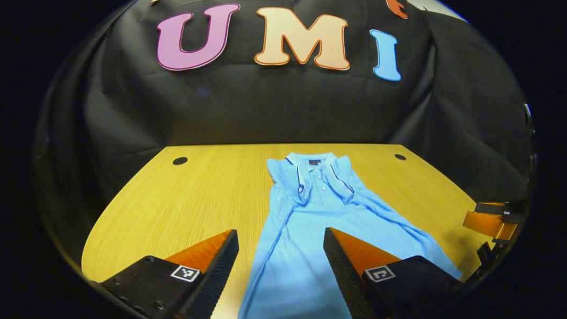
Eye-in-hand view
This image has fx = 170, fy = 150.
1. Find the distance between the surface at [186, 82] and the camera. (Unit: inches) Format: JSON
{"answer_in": 17.5}
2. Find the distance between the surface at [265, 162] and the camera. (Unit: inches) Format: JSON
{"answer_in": 19.7}
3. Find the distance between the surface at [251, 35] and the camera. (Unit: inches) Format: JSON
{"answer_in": 15.8}
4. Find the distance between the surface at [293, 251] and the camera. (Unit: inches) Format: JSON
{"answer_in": 9.1}
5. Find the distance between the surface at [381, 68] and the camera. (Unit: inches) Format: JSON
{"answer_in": 19.6}
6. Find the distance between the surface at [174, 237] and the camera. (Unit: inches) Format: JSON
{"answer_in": 9.1}
